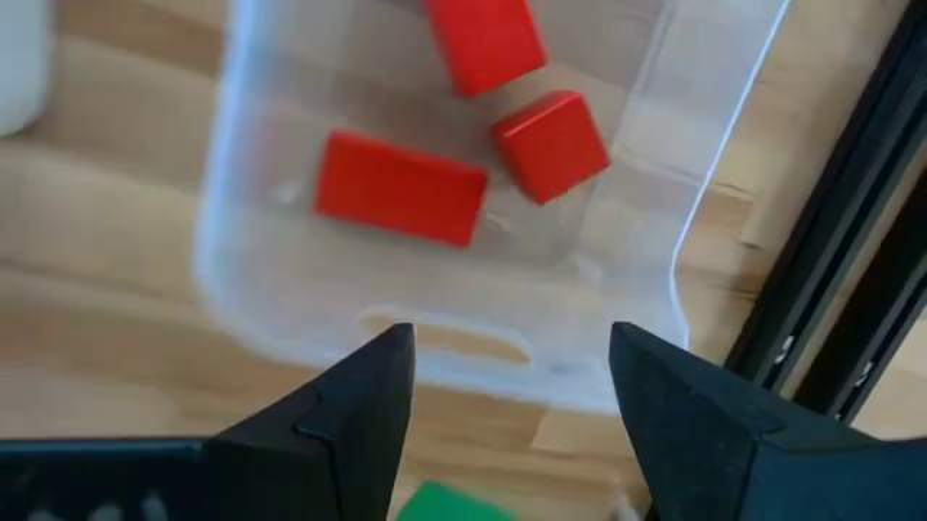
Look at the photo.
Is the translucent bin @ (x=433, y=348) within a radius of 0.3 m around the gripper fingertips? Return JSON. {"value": true}
